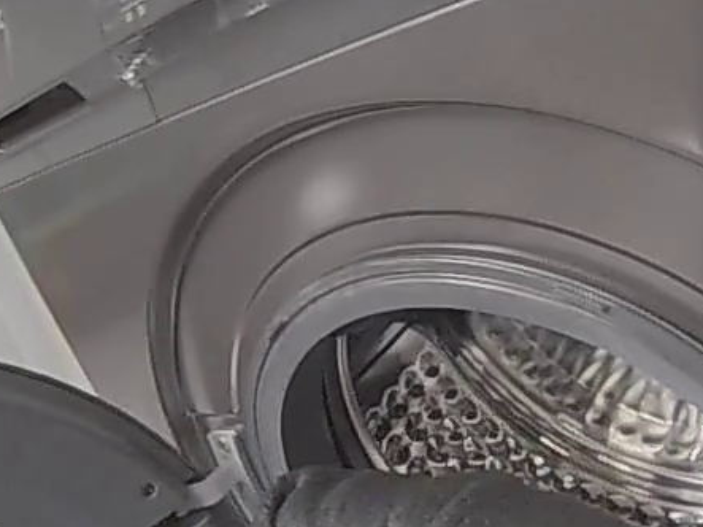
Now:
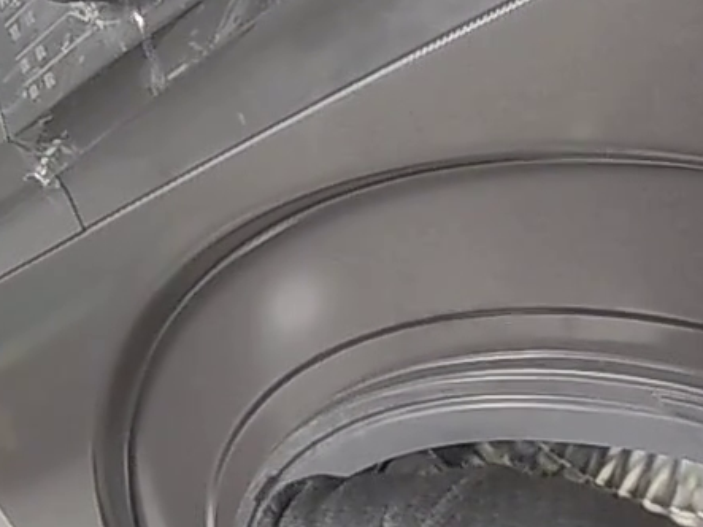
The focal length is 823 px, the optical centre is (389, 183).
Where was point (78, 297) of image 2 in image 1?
[149, 172]
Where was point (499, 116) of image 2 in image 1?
[459, 76]
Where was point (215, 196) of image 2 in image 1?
[259, 107]
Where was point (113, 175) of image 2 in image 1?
[184, 82]
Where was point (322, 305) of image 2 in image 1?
[332, 195]
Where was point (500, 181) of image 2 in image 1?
[459, 121]
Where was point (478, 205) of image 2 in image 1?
[444, 135]
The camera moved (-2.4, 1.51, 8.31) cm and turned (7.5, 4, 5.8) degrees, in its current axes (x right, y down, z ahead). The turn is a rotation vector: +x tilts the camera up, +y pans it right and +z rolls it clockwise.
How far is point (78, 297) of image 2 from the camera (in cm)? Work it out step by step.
In image 1: (149, 172)
Lens distortion: too large to triangulate
Estimated depth ≈ 29.9 cm
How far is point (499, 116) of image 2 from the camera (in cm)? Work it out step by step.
In image 1: (459, 76)
Lens distortion: small
With the camera's turn undone = (459, 76) rotated by (-7.5, -4, -5.8) degrees = (395, 181)
Parallax in x = 395 − 499 = -104 px
Pixels from centre = 395 − 389 = 6 px
Depth = (focal length × move right − pixels from centre × move ahead) ÷ parallax = (823 × (-2.4) − 6 × 8.31) ÷ (-104) = (-1975.2 − 49.86) ÷ (-104) = -2025.06 ÷ (-104) = 19.5 cm
